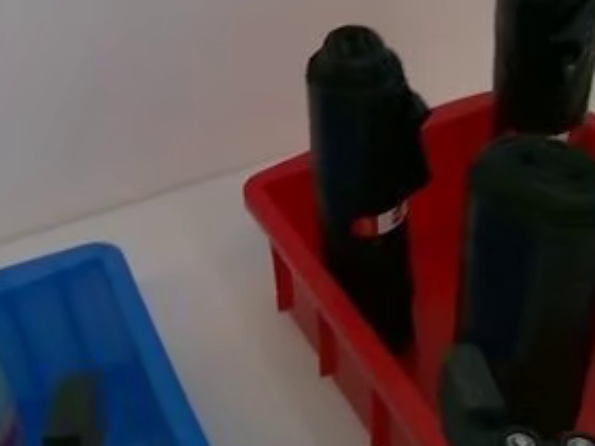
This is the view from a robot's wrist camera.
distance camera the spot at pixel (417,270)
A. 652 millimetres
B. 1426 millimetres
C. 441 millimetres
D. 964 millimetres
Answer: C
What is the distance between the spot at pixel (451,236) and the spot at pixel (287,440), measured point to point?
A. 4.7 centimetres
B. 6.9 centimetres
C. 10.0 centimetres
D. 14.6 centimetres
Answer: D
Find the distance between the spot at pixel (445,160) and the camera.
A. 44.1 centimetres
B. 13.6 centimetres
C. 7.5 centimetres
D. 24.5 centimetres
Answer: A
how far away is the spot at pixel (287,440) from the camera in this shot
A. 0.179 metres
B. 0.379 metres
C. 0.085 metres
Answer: B
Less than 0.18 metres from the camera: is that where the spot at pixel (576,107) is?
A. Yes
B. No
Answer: B
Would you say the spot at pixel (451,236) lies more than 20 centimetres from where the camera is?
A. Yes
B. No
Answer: A
